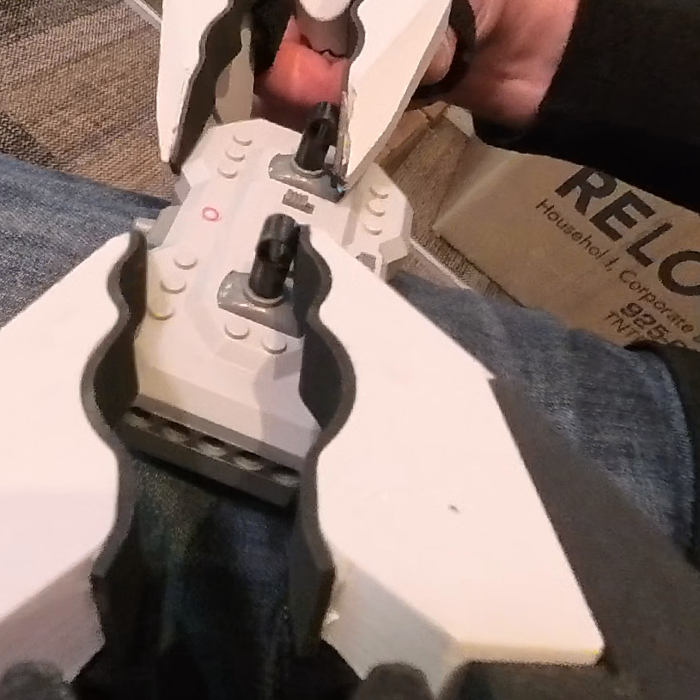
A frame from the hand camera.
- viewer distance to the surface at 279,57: 23.8 cm
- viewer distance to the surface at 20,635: 6.1 cm
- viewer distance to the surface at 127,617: 14.0 cm
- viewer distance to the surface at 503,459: 8.7 cm
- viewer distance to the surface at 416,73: 18.2 cm
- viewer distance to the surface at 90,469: 7.6 cm
